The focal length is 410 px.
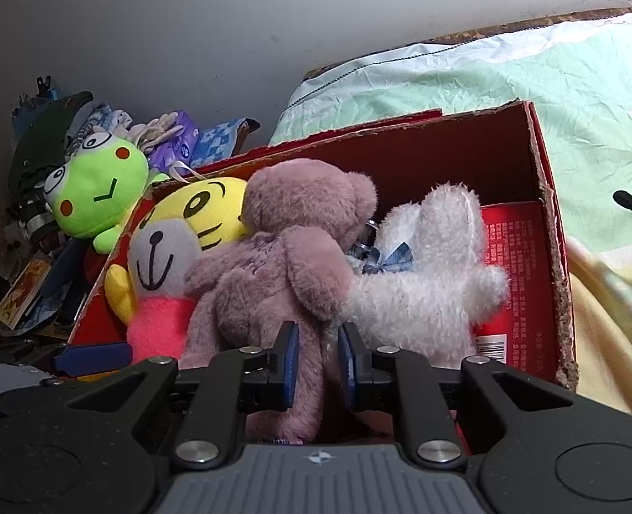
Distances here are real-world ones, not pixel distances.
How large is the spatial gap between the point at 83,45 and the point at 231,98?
0.355 meters

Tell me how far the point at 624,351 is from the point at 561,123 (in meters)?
0.235

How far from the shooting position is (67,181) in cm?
43.0

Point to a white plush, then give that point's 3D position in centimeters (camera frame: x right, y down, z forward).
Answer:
(428,270), at (4.9, 0.6, 17.6)

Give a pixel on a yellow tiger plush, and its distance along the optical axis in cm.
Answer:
(174,253), 24.2 cm

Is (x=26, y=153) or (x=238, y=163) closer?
(x=238, y=163)

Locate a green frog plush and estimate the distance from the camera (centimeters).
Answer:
(99, 193), 44.2 centimeters

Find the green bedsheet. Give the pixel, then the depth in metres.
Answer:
(572, 82), 0.355 metres

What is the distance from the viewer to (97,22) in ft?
2.063

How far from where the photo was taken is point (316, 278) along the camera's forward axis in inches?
6.61

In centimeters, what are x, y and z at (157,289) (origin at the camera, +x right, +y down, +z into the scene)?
(-9.9, 2.1, 24.5)

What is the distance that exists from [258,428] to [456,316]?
8.6 centimetres

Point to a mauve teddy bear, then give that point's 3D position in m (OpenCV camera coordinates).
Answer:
(290,259), at (-0.011, 0.001, 0.180)

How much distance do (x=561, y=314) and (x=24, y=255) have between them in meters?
1.053

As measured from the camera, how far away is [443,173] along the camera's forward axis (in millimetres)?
240

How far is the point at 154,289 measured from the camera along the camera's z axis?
24.7cm

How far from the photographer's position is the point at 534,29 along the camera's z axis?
43.6 centimetres

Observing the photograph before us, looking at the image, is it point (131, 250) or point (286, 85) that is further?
point (286, 85)

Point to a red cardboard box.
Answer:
[547, 226]

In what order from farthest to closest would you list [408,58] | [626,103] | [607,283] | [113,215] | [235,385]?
[408,58]
[113,215]
[626,103]
[607,283]
[235,385]

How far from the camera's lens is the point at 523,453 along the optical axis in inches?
2.12

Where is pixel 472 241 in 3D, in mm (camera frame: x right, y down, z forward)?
(72, -6, 182)

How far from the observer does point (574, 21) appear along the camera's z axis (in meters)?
0.398
